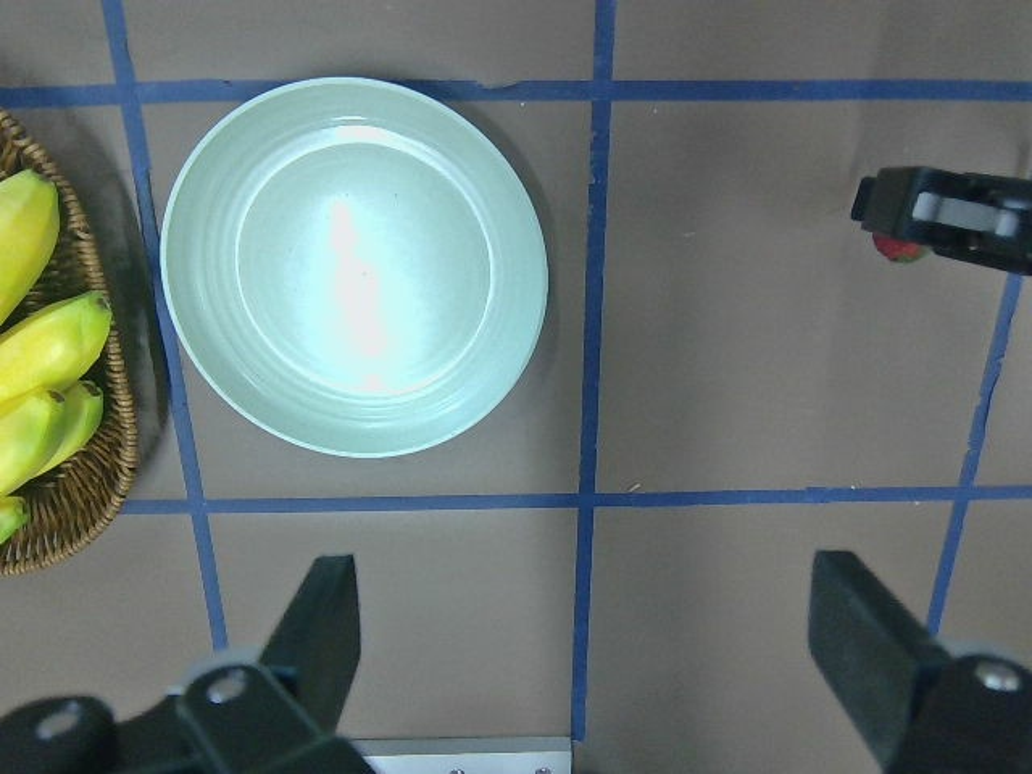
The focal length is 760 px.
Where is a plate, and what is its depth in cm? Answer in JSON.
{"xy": [357, 266], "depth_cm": 40.4}
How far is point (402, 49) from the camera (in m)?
0.373
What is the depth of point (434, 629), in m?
0.501
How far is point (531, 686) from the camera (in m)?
0.521
